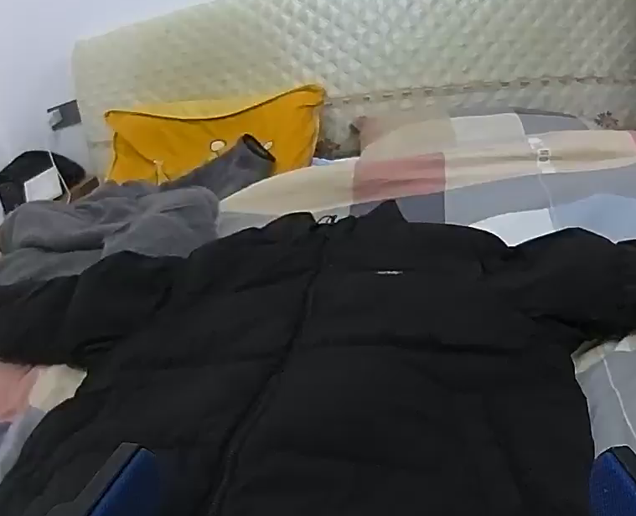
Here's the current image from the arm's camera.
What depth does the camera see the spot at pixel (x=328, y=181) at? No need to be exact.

Its depth is about 1.03m.

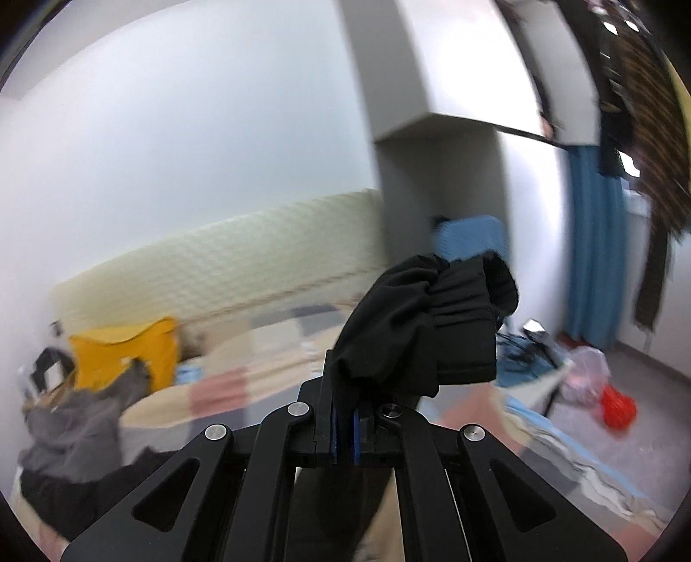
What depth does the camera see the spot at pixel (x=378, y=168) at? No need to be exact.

Its depth is about 1.11m.

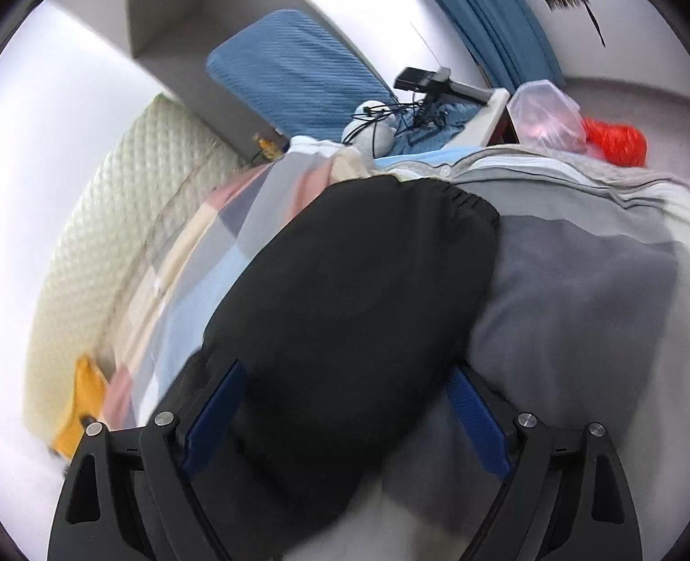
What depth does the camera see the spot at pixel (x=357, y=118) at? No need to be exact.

Its depth is about 0.59m.

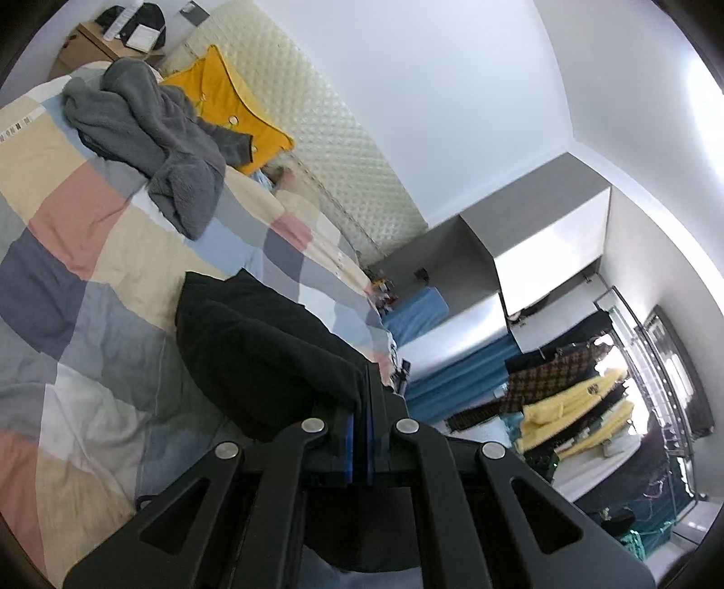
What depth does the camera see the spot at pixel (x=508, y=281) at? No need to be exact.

Its depth is about 1.58m.

